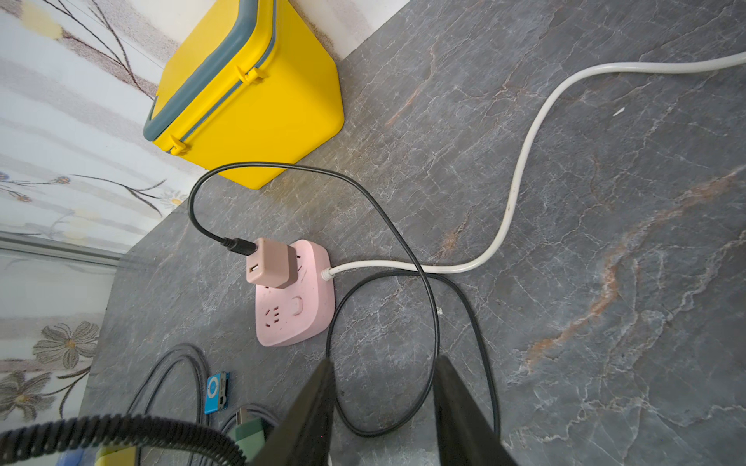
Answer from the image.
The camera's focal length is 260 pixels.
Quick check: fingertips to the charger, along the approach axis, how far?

Roughly 0.155 metres ahead of the tips.

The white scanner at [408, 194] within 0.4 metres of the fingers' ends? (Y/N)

I don't see a white scanner.

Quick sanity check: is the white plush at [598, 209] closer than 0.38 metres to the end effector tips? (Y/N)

I'd need a view that shows the white plush, and this one doesn't.

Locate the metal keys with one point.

I can't see the metal keys here.

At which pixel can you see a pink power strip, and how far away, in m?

[297, 311], 0.268 metres

